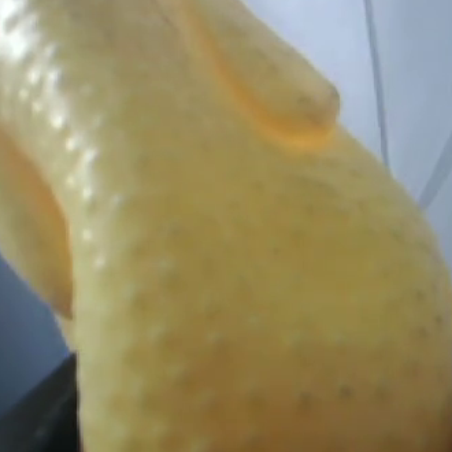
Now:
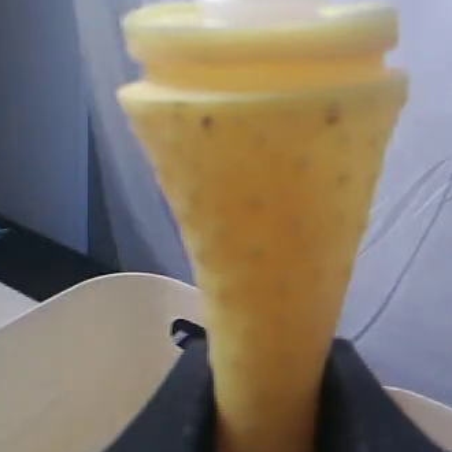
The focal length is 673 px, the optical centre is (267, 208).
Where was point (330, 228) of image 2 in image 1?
moved
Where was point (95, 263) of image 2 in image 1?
out of view
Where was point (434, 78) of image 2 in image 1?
hidden
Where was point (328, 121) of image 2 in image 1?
moved
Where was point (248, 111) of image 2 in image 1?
moved
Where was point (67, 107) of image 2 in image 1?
[34, 312]
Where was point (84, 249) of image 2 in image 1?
hidden
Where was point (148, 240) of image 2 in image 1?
hidden
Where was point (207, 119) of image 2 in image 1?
moved
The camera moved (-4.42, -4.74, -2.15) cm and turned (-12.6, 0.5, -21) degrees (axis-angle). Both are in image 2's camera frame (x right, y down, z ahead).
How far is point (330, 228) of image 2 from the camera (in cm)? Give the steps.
Match in image 1: it moved, so can't triangulate
Estimated depth: about 8.4 cm
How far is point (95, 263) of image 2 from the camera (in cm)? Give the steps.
Match in image 1: out of view, so can't triangulate
Estimated depth: about 110.1 cm
